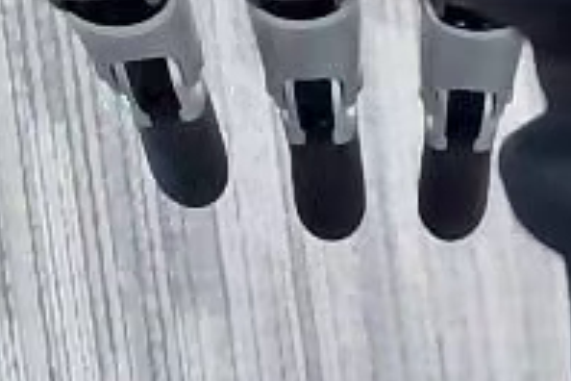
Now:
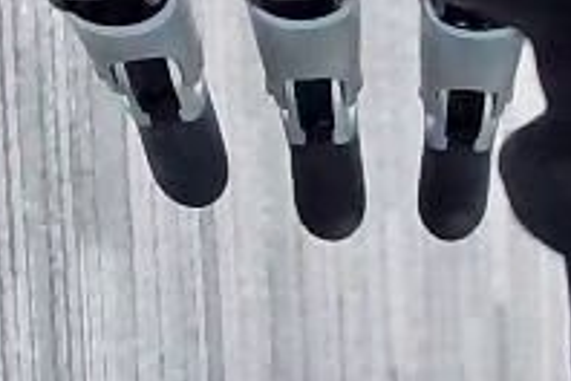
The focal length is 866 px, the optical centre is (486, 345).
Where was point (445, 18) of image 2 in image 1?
on the gripper
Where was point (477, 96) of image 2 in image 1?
on the gripper
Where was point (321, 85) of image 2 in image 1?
on the gripper
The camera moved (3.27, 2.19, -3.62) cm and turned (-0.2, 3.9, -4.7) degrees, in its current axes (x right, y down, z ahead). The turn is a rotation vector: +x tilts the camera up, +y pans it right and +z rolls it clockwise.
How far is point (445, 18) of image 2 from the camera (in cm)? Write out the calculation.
In image 1: it moves with the camera, so can't triangulate
Depth by eye ≈ 12.7 cm
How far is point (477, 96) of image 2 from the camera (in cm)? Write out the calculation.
In image 1: it moves with the camera, so can't triangulate
Depth by eye ≈ 14.5 cm
